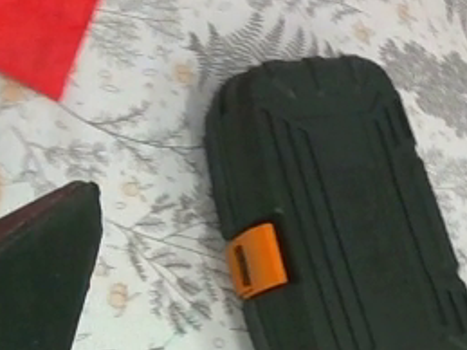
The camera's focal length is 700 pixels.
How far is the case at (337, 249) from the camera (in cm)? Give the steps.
Real size ≈ 14.7 cm
Edge pixels: (235, 285), (441, 213)
Size in pixels = √((441 - 235)² + (285 - 213)²) = 218 px
Distance = focal length · real size / size in pixels = 700 · 14.7 / 218 = 47.2 cm
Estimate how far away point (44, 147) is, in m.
0.42
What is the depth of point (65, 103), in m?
0.44
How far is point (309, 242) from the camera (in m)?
0.41
